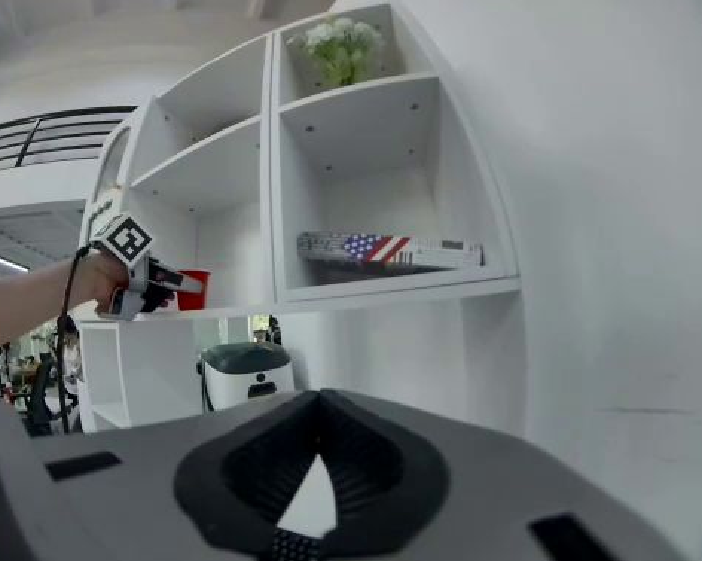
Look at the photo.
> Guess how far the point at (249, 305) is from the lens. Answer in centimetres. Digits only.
27.1
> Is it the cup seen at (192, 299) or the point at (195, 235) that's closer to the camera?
cup seen at (192, 299)
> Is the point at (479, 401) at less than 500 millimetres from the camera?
yep
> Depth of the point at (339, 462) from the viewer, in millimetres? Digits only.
87
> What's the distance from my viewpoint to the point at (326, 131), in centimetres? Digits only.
36.1
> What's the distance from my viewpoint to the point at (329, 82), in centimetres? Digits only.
40.5
